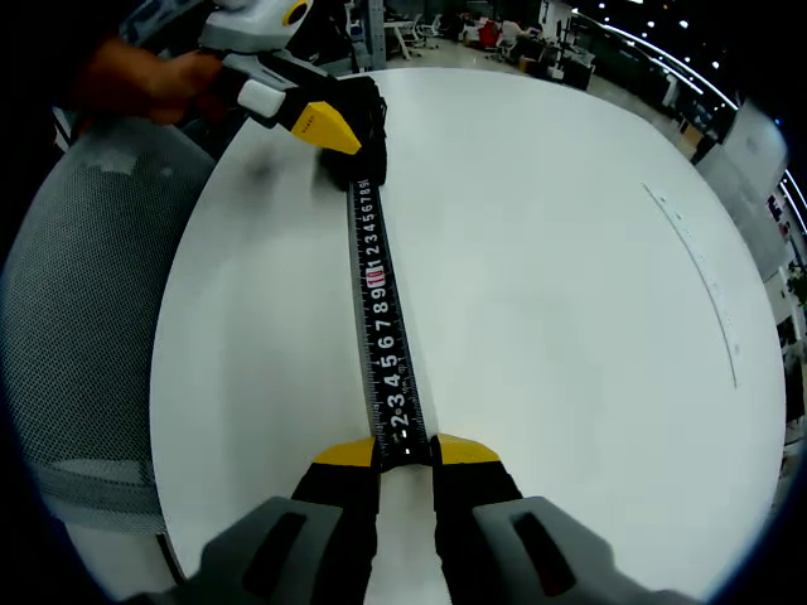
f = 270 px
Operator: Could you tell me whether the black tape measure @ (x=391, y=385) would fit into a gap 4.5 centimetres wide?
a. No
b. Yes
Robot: b.
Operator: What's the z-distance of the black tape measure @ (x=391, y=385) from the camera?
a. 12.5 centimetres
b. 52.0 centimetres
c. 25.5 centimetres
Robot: a.
